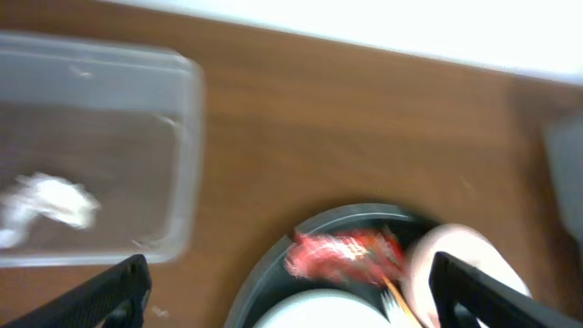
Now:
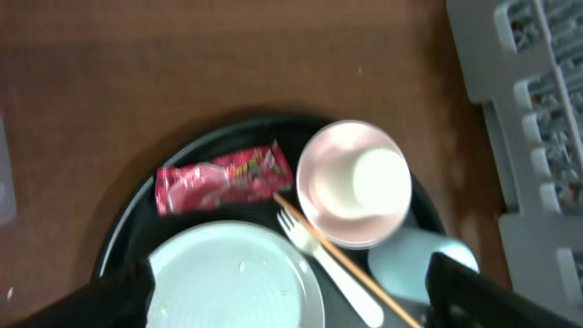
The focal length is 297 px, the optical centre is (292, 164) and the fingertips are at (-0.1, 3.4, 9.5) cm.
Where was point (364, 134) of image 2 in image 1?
[473, 245]
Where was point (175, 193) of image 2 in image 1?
[308, 259]
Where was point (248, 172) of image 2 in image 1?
[367, 255]
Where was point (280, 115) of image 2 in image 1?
[392, 206]
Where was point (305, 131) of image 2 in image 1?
[417, 229]
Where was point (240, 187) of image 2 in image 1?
[359, 266]
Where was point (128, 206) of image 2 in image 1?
[272, 263]
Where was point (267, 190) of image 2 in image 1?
[383, 276]
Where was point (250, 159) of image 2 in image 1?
[370, 244]
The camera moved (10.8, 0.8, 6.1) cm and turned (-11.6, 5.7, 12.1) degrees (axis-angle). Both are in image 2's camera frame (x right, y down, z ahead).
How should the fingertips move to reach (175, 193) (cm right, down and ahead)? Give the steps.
In image 1: (308, 259)
Lens distortion: small
Without the rotation = (308, 259) rotated by (11.6, -5.7, -12.1) degrees = (291, 194)
Parallax in x = 291 - 175 = 116 px
Pixels from centre = 291 - 292 = -1 px
Depth = (focal length * move right - pixels from centre * move ahead) / parallax = (297 * 10.8 - (-1) * 6.1) / 116 = (3207.6 - (-6.1)) / 116 = 3213.7 / 116 = 27.7 cm
Right of the camera = (x - centre x) * depth / focal length = (175 - 292) * 27.7 / 297 = -10.9 cm
Down from the camera = (y - centre y) * depth / focal length = (193 - 164) * 27.7 / 297 = 2.7 cm
Offset = (right, down, depth) - fingertips = (-10.9, 2.7, 27.7) - (-0.1, 3.4, 9.5) = (-10.8, -0.7, 18.2) cm
Between the fingers? no
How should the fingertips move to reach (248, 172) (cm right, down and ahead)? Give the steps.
In image 1: (367, 255)
Lens distortion: small
Without the rotation = (367, 255) rotated by (11.6, -5.7, -12.1) degrees = (345, 178)
Parallax in x = 345 - 248 = 97 px
Pixels from centre = 345 - 292 = 53 px
Depth = (focal length * move right - pixels from centre * move ahead) / parallax = (297 * 10.8 - 53 * 6.1) / 97 = (3207.6 - 323.3) / 97 = 2884.3 / 97 = 29.7 cm
Right of the camera = (x - centre x) * depth / focal length = (248 - 292) * 29.7 / 297 = -4.4 cm
Down from the camera = (y - centre y) * depth / focal length = (172 - 164) * 29.7 / 297 = 0.8 cm
Offset = (right, down, depth) - fingertips = (-4.4, 0.8, 29.7) - (-0.1, 3.4, 9.5) = (-4.3, -2.6, 20.2) cm
Between the fingers? no
